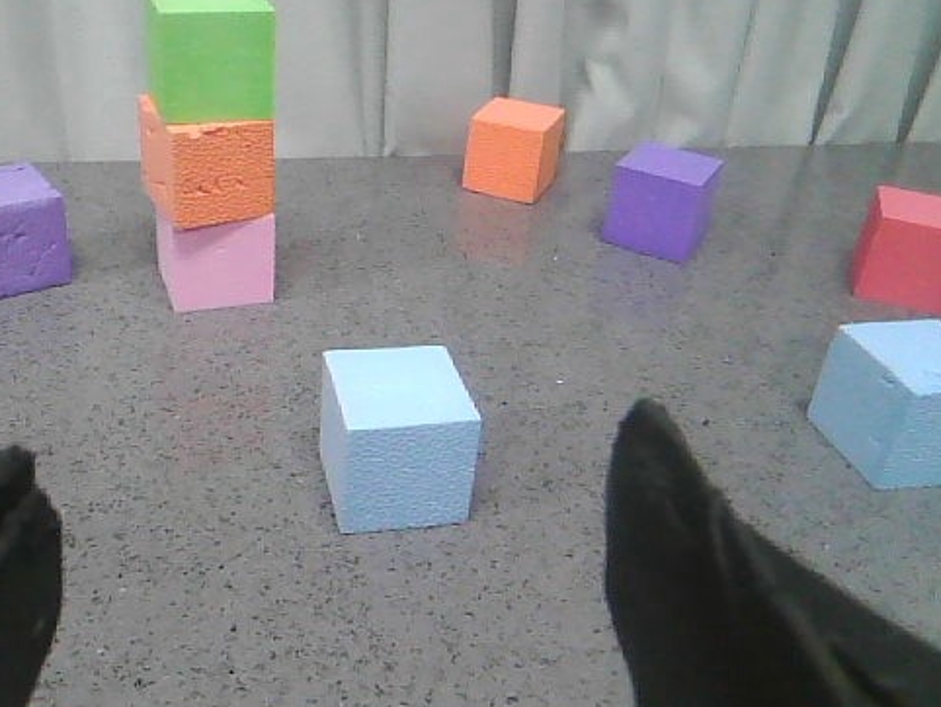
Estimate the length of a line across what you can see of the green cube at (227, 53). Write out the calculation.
Real span ≈ 6.7 cm
Edge pixels: (147, 53), (274, 53)
Span in pixels = 274 − 147 = 127 px
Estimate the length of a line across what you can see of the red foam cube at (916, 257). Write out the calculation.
Real span ≈ 7.7 cm
Edge pixels: (906, 305), (931, 193)
Span in pixels = √((931 − 906)² + (305 − 193)²) = 115 px
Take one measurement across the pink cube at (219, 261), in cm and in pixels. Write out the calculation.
Real span ≈ 6.9 cm
Edge pixels: (159, 261), (274, 261)
Span in pixels = 274 − 159 = 115 px
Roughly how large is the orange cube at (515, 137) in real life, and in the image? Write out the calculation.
Real span ≈ 7.8 cm
Edge pixels: (504, 197), (522, 101)
Span in pixels = √((522 − 504)² + (197 − 101)²) = 98 px
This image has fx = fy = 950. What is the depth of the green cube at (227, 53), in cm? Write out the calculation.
Distance = focal length × real span ÷ span in pixels = 950 × 6.7 ÷ 127 = 50.1 cm
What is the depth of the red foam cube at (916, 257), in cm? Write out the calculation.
Distance = focal length × real span ÷ span in pixels = 950 × 7.7 ÷ 115 = 63.6 cm
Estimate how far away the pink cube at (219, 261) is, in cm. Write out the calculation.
Distance = focal length × real span ÷ span in pixels = 950 × 6.9 ÷ 115 = 57.0 cm
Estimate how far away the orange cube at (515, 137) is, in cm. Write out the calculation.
Distance = focal length × real span ÷ span in pixels = 950 × 7.8 ÷ 98 = 75.6 cm
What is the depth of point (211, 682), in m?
0.35
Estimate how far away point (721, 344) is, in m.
0.58
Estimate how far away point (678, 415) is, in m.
0.52
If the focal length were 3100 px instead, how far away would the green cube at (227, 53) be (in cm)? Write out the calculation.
Distance = focal length × real span ÷ span in pixels = 3100 × 6.7 ÷ 127 = 163.5 cm
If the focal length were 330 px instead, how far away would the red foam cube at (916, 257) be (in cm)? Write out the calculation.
Distance = focal length × real span ÷ span in pixels = 330 × 7.7 ÷ 115 = 22.1 cm
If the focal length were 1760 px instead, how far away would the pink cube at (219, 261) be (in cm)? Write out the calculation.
Distance = focal length × real span ÷ span in pixels = 1760 × 6.9 ÷ 115 = 105.6 cm
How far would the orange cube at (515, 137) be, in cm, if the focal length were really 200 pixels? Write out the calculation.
Distance = focal length × real span ÷ span in pixels = 200 × 7.8 ÷ 98 = 15.9 cm
